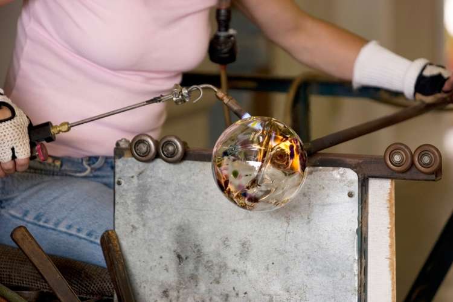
Query: Give me the width of the molten glass sphere, please.
Result: The breadth of the molten glass sphere is about 15 cm.
Query: Hey, how wide's the bench roller bearing near (427, 159)?
Result: The bench roller bearing near (427, 159) measures 5 cm across.
Query: How far would I have to move to get from the bench roller bearing near (427, 159) to the metal roller wheel near (398, 157) in a straight line?
Result: In the real scene, the bench roller bearing near (427, 159) and the metal roller wheel near (398, 157) are separated by 5 cm, point to point.
Query: how wide the metal roller wheel near (398, 157) is?
Result: The real-world width of the metal roller wheel near (398, 157) is close to 5 cm.
